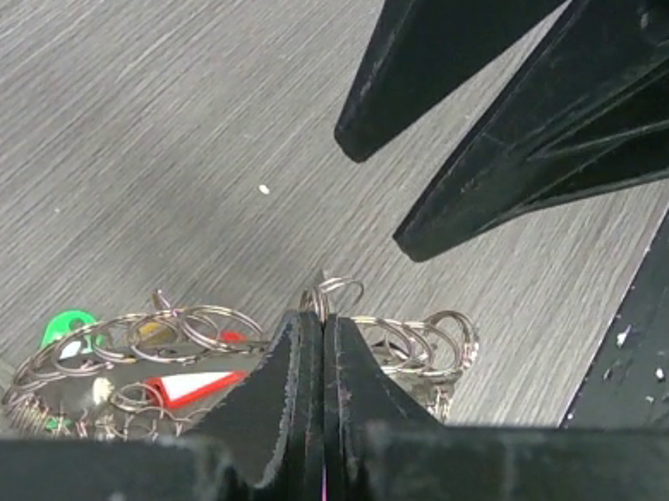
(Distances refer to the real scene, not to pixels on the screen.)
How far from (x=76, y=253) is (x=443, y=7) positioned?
209 mm

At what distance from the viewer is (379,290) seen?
1.088 ft

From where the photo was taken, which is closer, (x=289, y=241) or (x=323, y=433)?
(x=323, y=433)

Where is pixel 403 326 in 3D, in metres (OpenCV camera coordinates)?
(0.033, 0.036, 0.322)

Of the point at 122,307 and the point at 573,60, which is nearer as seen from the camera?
the point at 573,60

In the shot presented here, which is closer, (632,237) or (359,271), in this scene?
(359,271)

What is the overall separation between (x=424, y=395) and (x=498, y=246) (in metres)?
0.10

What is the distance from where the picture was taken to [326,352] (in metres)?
0.12

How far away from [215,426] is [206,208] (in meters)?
0.24

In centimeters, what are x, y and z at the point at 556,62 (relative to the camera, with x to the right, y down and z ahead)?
(3.8, -3.2, 11.5)

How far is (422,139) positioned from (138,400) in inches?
7.98

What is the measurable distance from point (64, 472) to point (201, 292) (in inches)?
10.80

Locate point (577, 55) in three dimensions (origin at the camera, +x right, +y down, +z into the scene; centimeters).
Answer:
(4.1, -3.3, 11.2)

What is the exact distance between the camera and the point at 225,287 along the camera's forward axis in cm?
30.8

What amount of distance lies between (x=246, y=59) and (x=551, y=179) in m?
0.24

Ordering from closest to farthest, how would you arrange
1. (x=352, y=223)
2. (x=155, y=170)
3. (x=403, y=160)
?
(x=155, y=170) < (x=352, y=223) < (x=403, y=160)

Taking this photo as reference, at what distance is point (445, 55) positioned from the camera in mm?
158

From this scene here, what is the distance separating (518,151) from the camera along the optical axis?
0.418ft

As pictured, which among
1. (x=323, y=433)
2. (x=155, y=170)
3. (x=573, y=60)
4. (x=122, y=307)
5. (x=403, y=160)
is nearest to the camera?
(x=323, y=433)

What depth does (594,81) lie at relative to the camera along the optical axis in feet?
0.36

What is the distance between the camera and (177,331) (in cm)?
29.1

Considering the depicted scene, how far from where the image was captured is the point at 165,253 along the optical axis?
1.001 feet

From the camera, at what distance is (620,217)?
0.40 m
